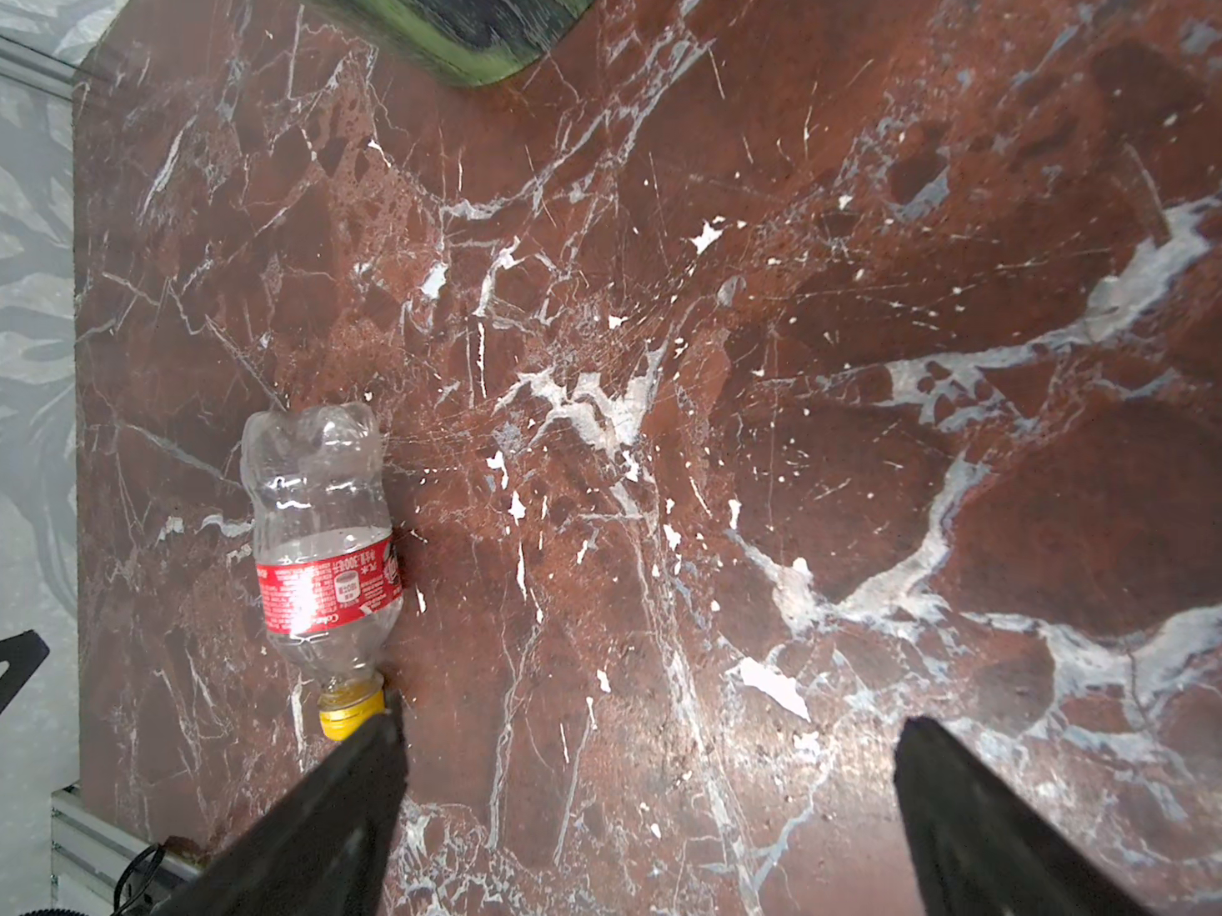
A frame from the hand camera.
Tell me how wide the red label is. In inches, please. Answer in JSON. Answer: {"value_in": 1.2}
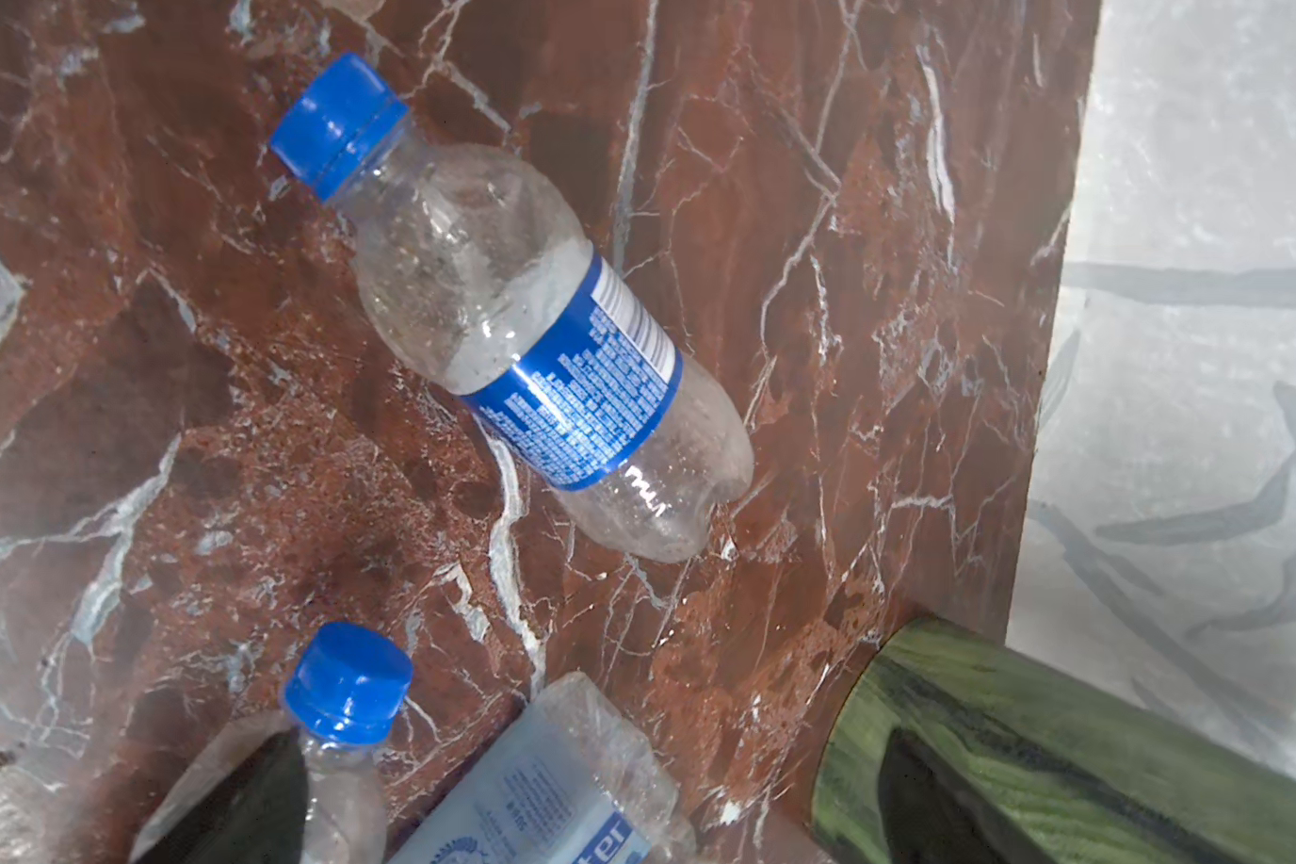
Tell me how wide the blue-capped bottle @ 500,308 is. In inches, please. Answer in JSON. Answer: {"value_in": 2.1}
